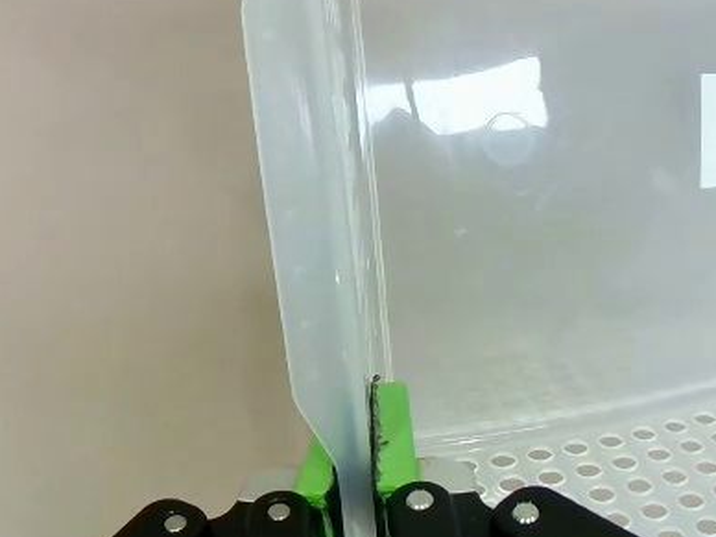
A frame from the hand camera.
| range to the spot at (x=37, y=462) | 285 millimeters |
| lens-to-spot at (x=69, y=17) distance | 215 millimeters |
| real distance the spot at (x=37, y=462) to the spot at (x=76, y=148) | 156 millimeters |
| the spot at (x=632, y=489) to the spot at (x=85, y=200) straight line | 219 millimeters |
| closer to viewer the spot at (x=76, y=148) vs the spot at (x=632, y=489) | the spot at (x=632, y=489) |
| the spot at (x=657, y=59) to the spot at (x=69, y=17) dist | 206 millimeters |
| greater camera distance (the spot at (x=85, y=200), the spot at (x=657, y=59)) | the spot at (x=85, y=200) |
